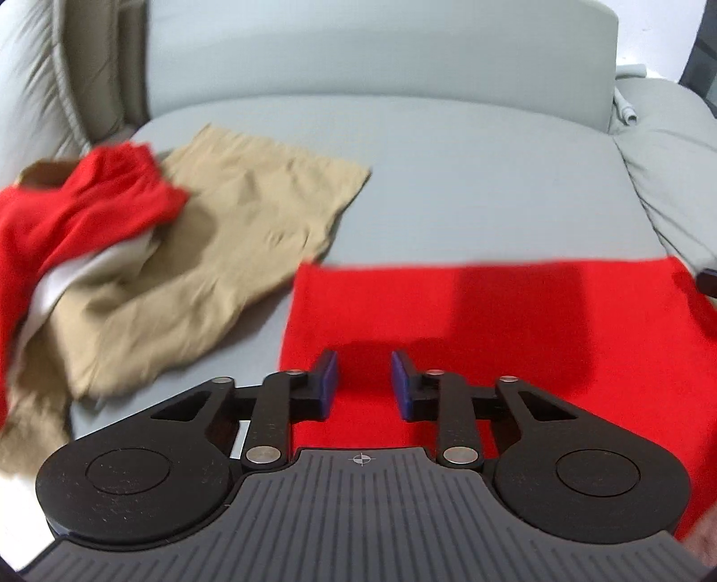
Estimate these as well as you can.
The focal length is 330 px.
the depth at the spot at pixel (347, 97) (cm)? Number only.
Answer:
45.1
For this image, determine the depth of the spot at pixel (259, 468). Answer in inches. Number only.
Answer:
2.3
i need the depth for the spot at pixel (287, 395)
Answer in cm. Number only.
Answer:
8.6
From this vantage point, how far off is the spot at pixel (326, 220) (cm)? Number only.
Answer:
28.3
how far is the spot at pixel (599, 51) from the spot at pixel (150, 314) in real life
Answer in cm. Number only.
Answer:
71.4
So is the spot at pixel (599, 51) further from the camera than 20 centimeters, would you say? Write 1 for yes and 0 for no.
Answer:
1
